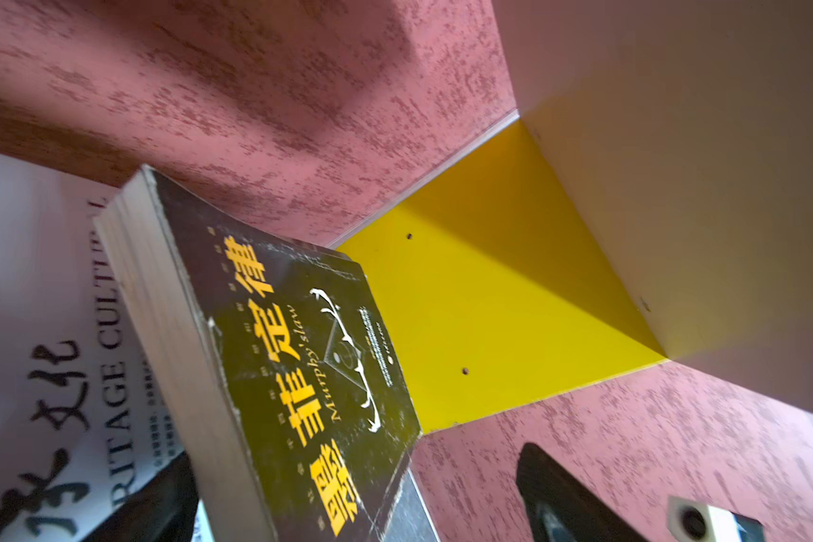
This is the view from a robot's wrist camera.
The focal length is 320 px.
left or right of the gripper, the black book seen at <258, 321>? Left
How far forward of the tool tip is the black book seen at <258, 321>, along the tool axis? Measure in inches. ~1.2 in
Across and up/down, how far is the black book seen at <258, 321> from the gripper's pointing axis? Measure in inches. Left 1.4 in, up 1.0 in
